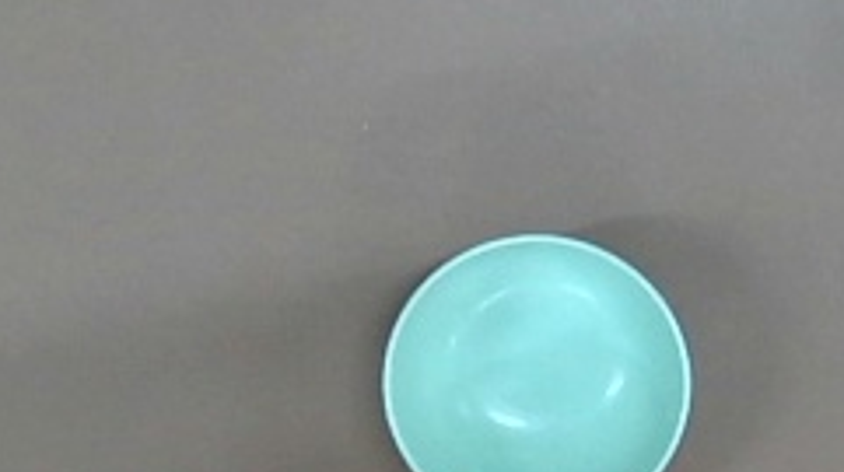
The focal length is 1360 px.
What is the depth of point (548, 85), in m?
0.619
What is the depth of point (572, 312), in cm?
62.6
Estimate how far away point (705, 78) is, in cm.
61.8
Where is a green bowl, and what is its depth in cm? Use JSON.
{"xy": [537, 358], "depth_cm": 63.1}
